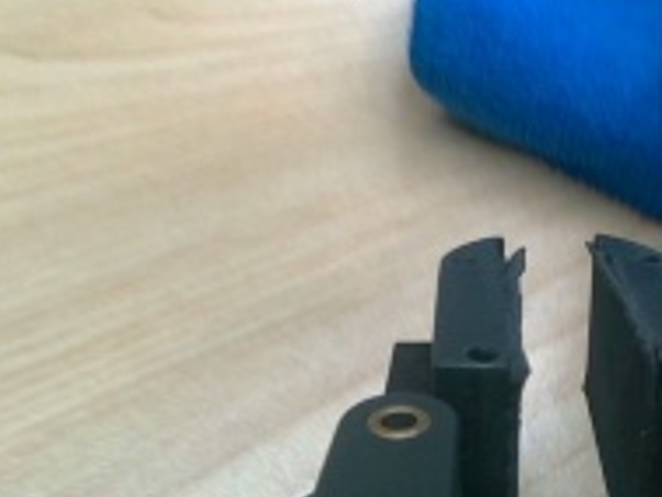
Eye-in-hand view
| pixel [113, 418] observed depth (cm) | 13.2 |
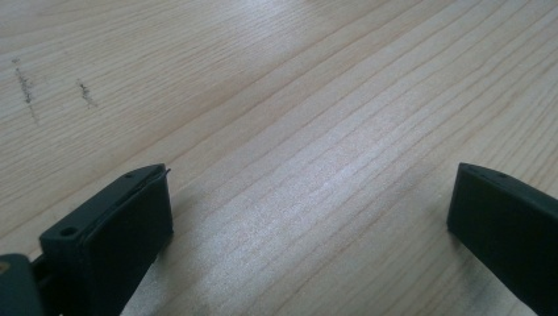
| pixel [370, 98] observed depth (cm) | 12.0 |
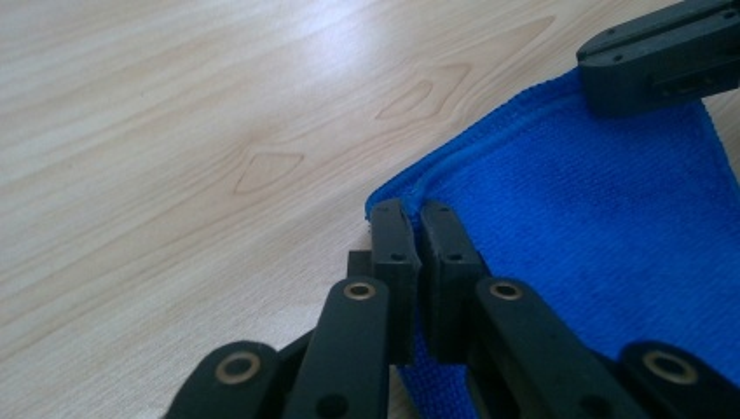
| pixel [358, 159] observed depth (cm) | 15.8 |
